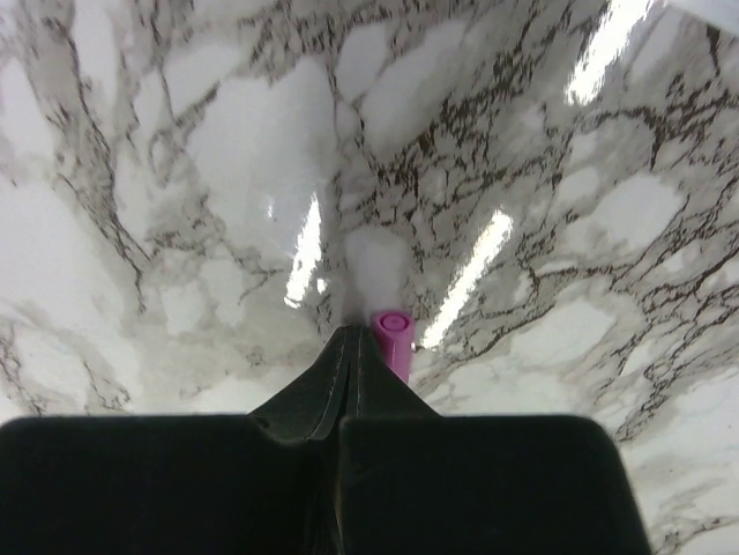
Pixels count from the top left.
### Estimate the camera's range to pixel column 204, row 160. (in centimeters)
about 12.0 cm

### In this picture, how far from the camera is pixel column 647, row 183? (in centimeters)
about 11.5 cm

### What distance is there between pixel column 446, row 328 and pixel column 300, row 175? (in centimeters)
about 6.8 cm

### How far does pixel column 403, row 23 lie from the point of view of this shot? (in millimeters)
about 98 mm

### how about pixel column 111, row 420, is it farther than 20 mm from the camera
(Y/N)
Y

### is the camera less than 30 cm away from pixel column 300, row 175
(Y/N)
Y

